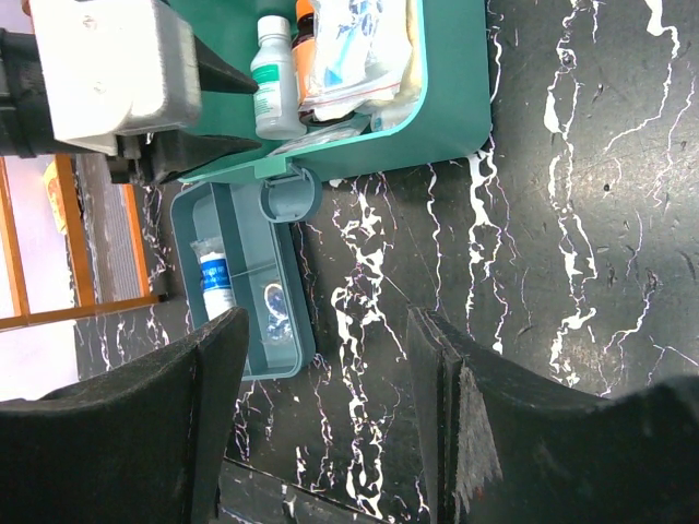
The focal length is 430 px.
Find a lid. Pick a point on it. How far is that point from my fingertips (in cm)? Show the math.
Where the fingertips would meet: at (326, 314), depth ≈ 14.9 cm
Lid: at (270, 26), depth ≈ 36.9 cm
Forward = object depth - fingertip depth = 36.9 - 14.9 = 22.0 cm
Right of the fingertips ≈ -6.1 cm
Down from the fingertips ≈ -22.4 cm
Distance = sqrt(forward^2 + right^2 + down^2) = sqrt(22.0^2 + (-6.1)^2 + (-22.4)^2) = 32.0 cm
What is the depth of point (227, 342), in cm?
12.0
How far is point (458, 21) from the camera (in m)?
0.245
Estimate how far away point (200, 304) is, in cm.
49.3
